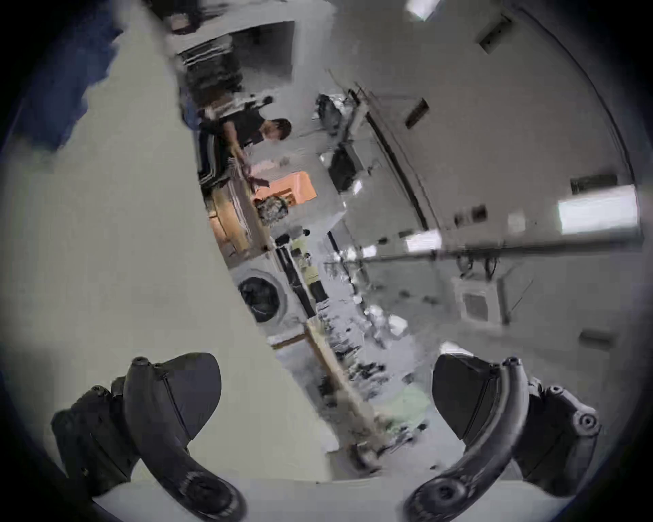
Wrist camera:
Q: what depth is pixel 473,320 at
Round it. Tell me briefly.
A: Estimated at 2.9 m.
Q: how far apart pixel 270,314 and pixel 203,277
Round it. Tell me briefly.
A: approx 0.9 m
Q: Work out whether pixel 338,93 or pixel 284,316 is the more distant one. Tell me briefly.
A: Farther: pixel 338,93
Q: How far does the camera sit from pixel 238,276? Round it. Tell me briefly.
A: Maybe 1.3 m.
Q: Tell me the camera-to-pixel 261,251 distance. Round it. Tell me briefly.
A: 1.5 m.
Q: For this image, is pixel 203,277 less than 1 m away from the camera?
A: yes
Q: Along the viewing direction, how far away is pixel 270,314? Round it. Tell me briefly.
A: Looks like 1.4 m.
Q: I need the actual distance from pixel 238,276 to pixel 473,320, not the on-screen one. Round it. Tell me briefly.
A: Close to 4.0 m.
